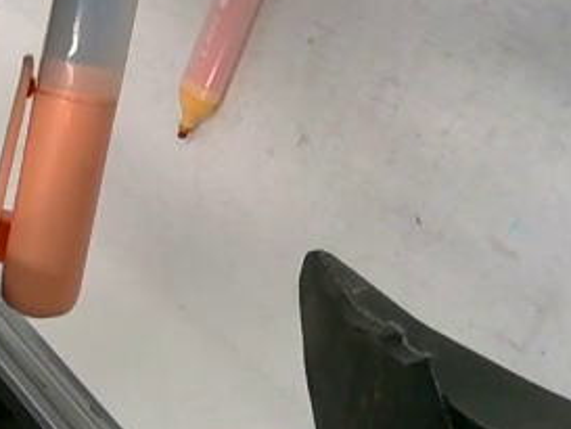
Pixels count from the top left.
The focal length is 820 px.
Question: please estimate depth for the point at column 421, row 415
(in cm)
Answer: 8.3 centimeters

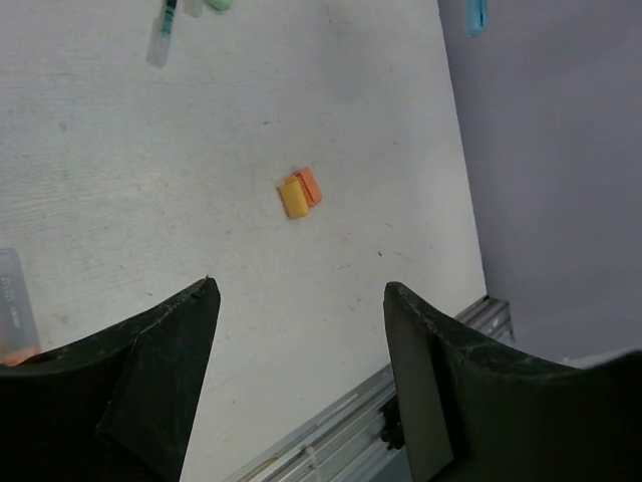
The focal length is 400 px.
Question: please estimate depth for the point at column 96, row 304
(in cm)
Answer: 31.9 centimeters

